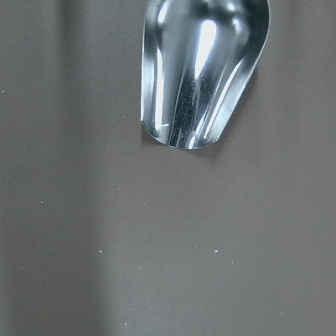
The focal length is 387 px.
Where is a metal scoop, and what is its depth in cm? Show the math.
Pixel: (203, 66)
Endpoints: (141, 69), (253, 72)
Size in pixels = sqrt((253 - 141)**2 + (72 - 69)**2) = 112 px
True size ~ 9.2 cm
Depth = focal length * true size / size in pixels = 387 * 9.2 / 112 = 31.8 cm
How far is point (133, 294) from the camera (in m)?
0.347
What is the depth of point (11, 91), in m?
0.342
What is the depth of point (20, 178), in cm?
34.4
